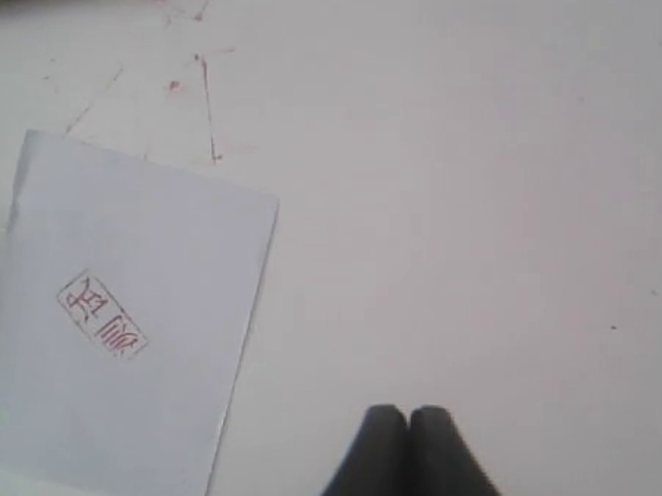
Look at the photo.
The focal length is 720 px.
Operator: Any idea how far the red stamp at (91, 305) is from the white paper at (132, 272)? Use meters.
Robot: About 0.023 meters
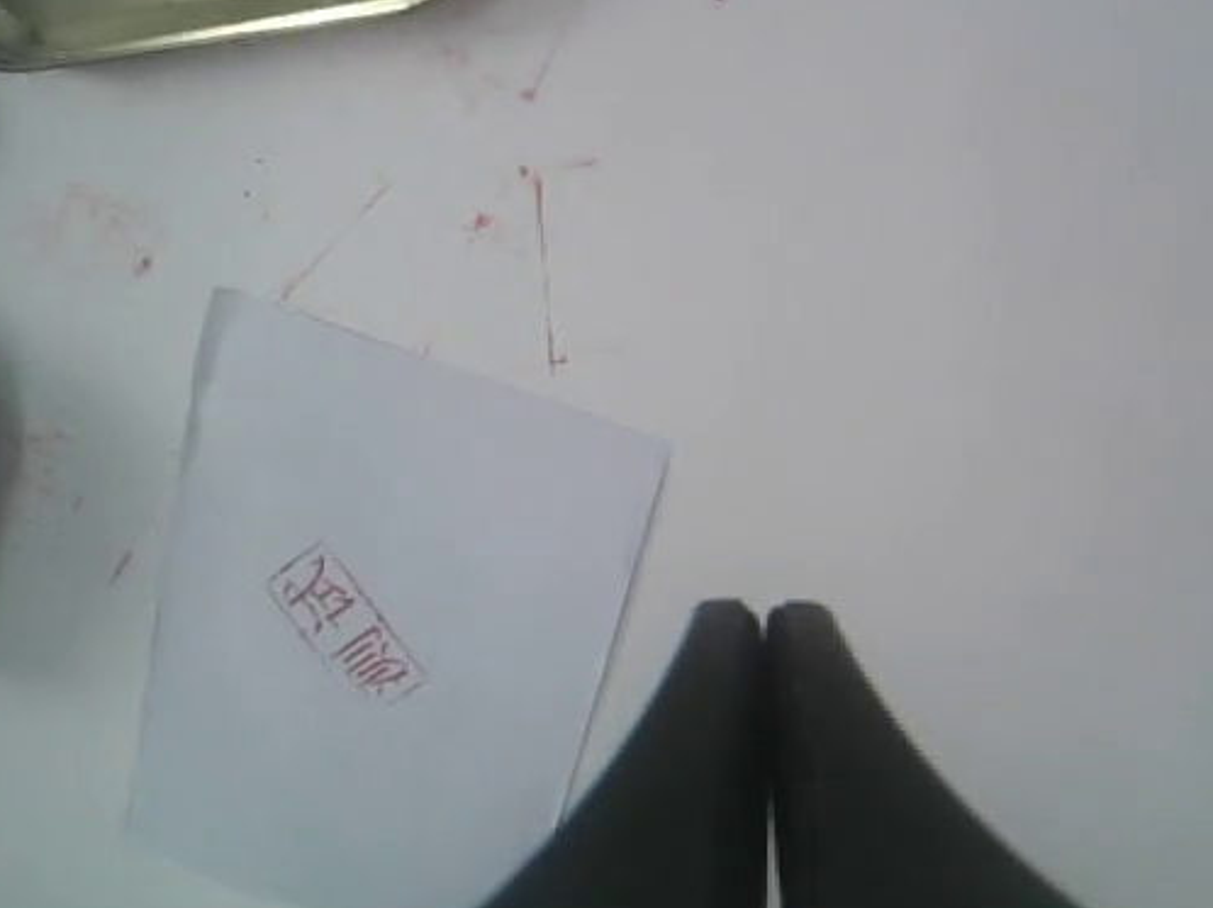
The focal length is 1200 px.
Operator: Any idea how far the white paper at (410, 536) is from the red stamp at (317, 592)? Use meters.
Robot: About 0.027 meters
